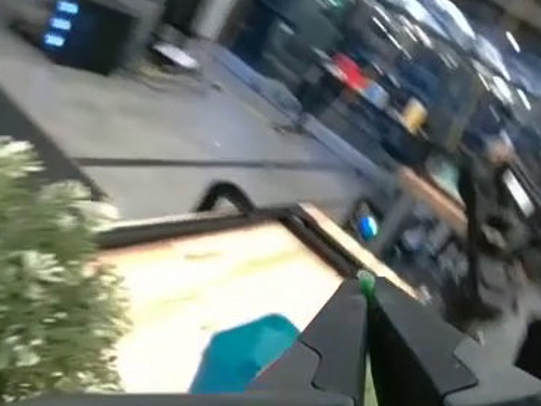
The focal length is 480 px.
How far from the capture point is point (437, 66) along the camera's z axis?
403.4 centimetres

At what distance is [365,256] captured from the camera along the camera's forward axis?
979 mm

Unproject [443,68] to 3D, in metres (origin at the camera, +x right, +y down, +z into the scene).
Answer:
(1.502, -1.167, 4.020)

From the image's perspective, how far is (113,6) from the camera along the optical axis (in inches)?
126.63

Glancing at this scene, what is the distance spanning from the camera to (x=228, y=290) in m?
0.65

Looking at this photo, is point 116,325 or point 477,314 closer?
point 116,325

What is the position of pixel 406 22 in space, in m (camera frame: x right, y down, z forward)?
(1.197, -1.577, 4.100)

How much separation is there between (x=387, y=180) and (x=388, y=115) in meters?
0.57

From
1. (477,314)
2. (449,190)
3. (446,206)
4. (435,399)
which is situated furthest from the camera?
(449,190)

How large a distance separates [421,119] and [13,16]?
3127mm

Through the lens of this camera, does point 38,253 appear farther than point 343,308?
Yes

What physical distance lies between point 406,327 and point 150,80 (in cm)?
414.5

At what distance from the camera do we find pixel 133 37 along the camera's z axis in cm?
355.6

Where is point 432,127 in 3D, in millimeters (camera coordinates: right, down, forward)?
(1419, -659, 4040)

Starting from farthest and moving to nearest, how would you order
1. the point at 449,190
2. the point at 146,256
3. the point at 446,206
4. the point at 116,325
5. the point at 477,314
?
the point at 449,190 > the point at 446,206 > the point at 477,314 > the point at 146,256 > the point at 116,325

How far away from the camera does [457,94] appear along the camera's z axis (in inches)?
157.16

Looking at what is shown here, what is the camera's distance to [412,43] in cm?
408.7

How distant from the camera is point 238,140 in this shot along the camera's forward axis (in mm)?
3844

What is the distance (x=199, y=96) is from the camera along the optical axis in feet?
14.01

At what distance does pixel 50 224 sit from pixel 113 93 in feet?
10.81

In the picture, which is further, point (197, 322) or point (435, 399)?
point (197, 322)

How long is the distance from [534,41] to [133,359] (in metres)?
4.28

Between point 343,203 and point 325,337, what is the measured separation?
3832 mm
